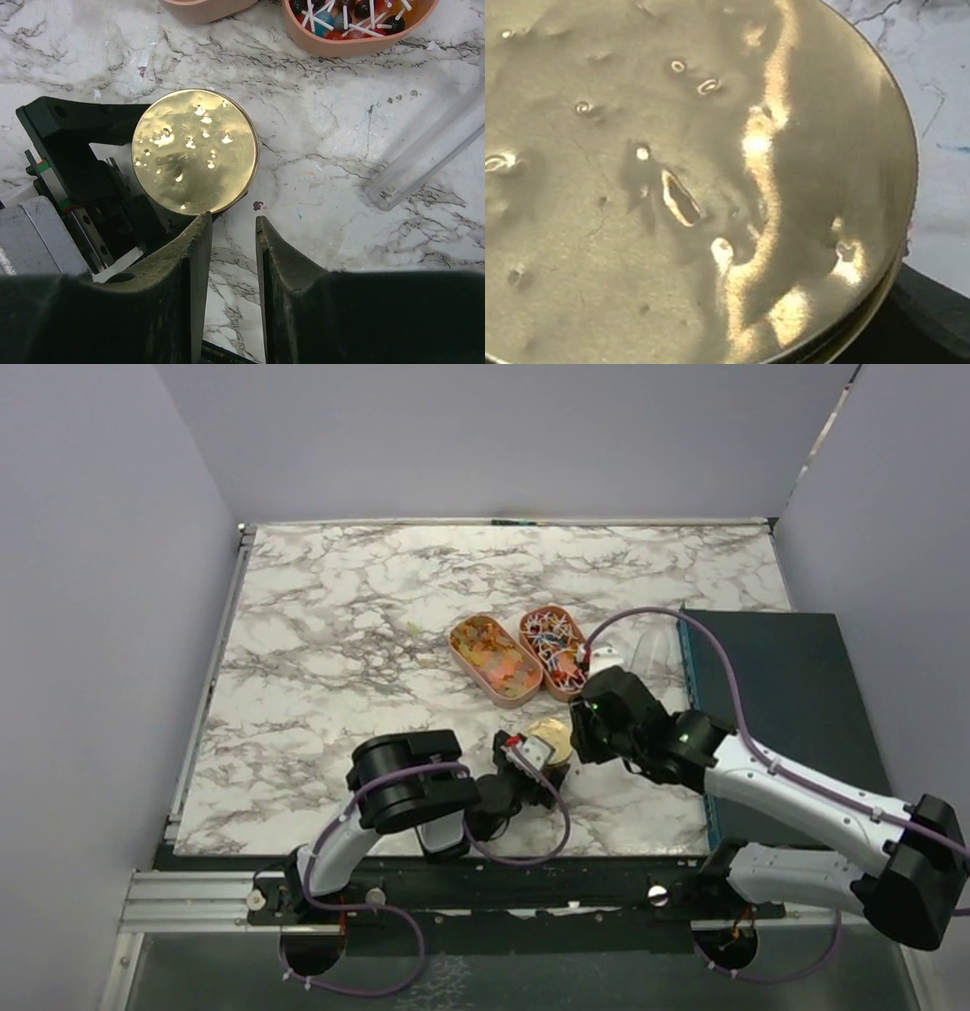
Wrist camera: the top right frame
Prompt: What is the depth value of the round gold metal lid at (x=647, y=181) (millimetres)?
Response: The camera is 84 mm from the round gold metal lid at (x=647, y=181).

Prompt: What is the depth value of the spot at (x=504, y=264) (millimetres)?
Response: The camera is 77 mm from the spot at (x=504, y=264).

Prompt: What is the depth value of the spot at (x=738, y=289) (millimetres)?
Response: The camera is 77 mm from the spot at (x=738, y=289).

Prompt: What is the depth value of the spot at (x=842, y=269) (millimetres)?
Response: The camera is 80 mm from the spot at (x=842, y=269).

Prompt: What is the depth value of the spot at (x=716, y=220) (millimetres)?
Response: The camera is 82 mm from the spot at (x=716, y=220).

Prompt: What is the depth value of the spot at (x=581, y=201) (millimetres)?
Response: The camera is 82 mm from the spot at (x=581, y=201).

